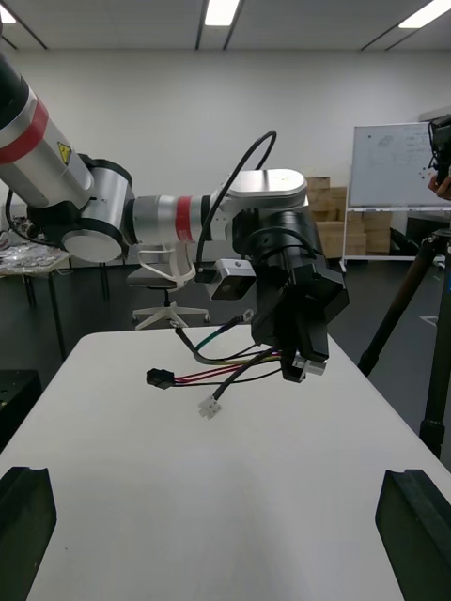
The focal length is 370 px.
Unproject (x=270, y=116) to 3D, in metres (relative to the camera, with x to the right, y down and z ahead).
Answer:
(0.626, -2.324, 4.616)

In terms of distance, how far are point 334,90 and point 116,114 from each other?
2716 millimetres

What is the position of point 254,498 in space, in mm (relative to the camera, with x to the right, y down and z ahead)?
(49, 285, 530)

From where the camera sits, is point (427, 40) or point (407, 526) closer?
point (407, 526)

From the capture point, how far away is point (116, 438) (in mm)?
671

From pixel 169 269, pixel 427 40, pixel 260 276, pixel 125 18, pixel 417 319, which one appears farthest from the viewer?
pixel 427 40

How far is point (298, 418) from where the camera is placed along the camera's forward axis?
2.315 ft

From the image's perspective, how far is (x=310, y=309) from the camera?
14.50 inches

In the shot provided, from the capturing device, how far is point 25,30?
3803mm

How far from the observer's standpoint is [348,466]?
0.581m

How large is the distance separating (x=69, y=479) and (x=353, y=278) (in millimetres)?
4388

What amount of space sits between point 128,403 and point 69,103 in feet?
15.598

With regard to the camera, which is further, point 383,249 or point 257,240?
point 383,249

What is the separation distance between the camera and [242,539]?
1.537 ft

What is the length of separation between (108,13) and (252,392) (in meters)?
4.204

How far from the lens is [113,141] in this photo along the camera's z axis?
4560 millimetres

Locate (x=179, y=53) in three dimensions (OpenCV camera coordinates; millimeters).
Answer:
(-480, -2950, 4351)

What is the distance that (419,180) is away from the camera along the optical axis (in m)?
4.244

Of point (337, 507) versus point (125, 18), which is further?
point (125, 18)

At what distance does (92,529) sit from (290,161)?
4.910 m

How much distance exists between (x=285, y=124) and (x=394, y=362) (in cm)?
344.6

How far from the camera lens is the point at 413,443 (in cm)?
62.5

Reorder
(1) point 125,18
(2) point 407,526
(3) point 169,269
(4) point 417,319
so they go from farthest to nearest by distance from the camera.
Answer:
1. (1) point 125,18
2. (4) point 417,319
3. (3) point 169,269
4. (2) point 407,526
